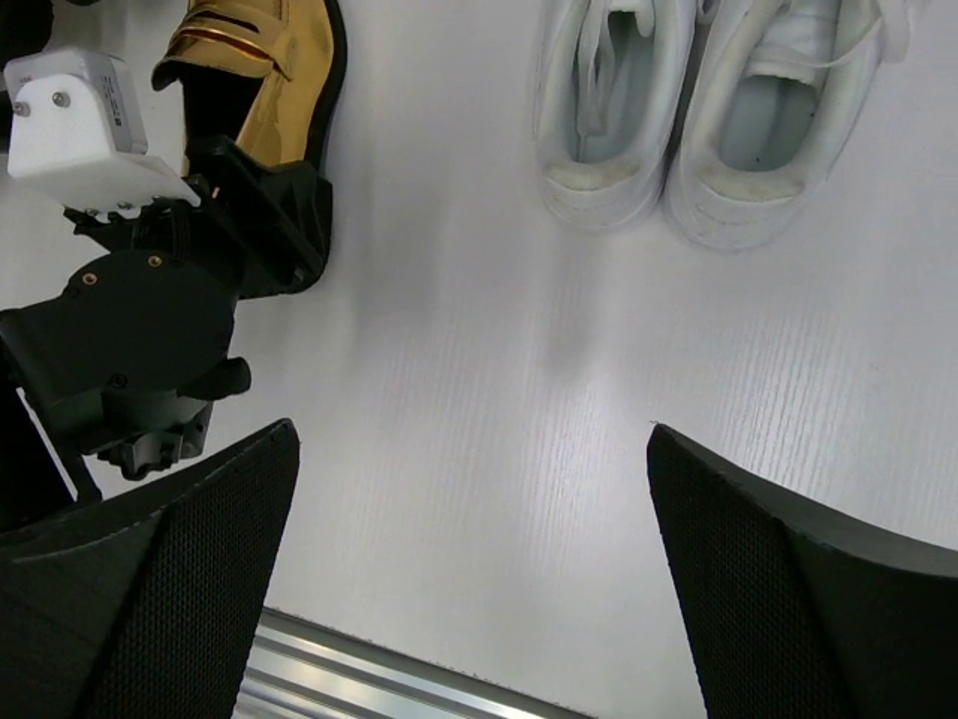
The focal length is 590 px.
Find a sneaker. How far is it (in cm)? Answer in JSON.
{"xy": [786, 74], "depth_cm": 27.5}
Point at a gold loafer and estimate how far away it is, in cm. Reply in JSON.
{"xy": [258, 66], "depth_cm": 34.7}
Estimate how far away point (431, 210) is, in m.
0.400
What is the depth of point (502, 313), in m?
0.392
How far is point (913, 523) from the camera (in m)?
0.334
